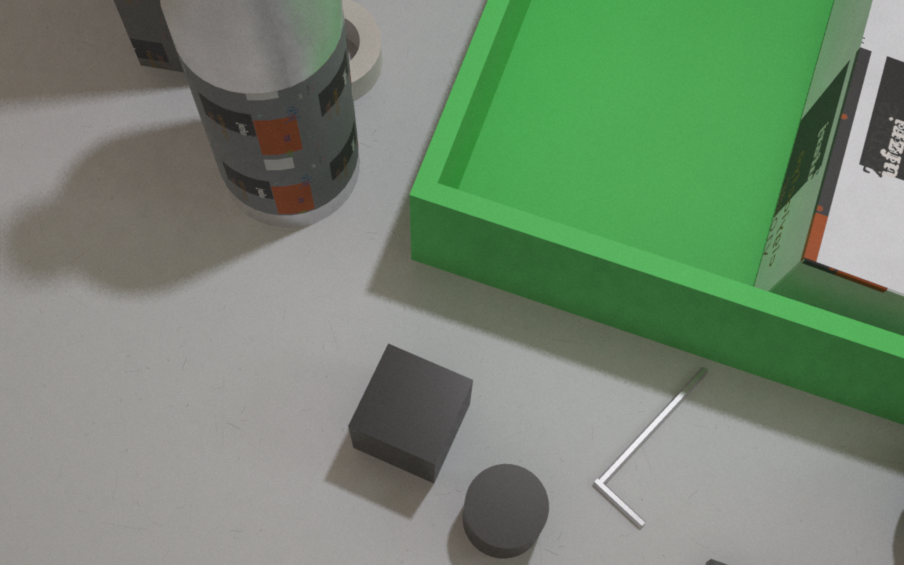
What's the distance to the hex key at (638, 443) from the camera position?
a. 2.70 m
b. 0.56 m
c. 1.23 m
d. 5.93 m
b
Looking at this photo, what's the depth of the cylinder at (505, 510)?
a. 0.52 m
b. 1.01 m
a
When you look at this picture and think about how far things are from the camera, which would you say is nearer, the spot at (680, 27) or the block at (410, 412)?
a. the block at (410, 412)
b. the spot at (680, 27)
a
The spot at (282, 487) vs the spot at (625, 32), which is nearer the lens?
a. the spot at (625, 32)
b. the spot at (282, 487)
b
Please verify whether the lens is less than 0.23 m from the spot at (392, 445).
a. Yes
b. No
b
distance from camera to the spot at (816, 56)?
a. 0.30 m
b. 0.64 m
b
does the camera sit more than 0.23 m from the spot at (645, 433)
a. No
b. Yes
b
